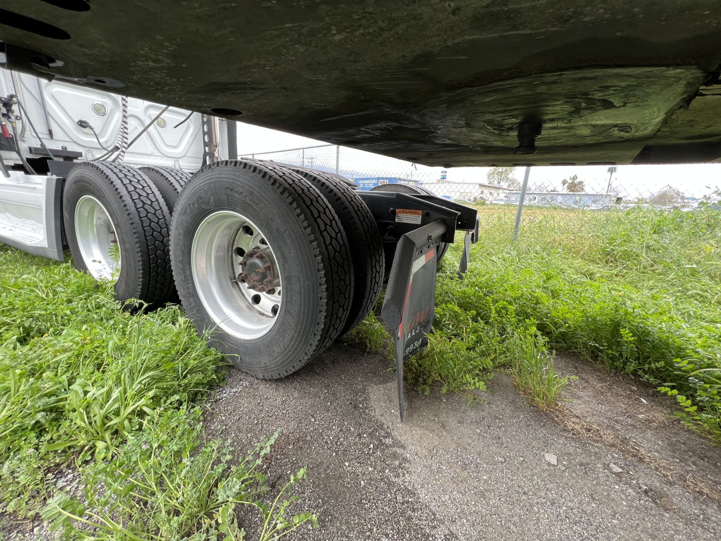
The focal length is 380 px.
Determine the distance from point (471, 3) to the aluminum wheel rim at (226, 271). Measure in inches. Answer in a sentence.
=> In the real scene, point (471, 3) and the aluminum wheel rim at (226, 271) are separated by 59.3 inches, point to point.
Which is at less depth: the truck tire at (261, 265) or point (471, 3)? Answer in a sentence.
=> Between the truck tire at (261, 265) and point (471, 3), the one closer to the camera is point (471, 3).
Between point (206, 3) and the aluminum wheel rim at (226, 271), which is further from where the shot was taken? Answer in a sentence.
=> Of the aluminum wheel rim at (226, 271) and point (206, 3), the one farther from the camera is the aluminum wheel rim at (226, 271).
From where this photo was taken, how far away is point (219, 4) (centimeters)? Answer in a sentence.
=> Looking through the camera, point (219, 4) is about 83.5 centimeters away.
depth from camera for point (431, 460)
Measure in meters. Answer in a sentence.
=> The depth of point (431, 460) is 1.308 meters.
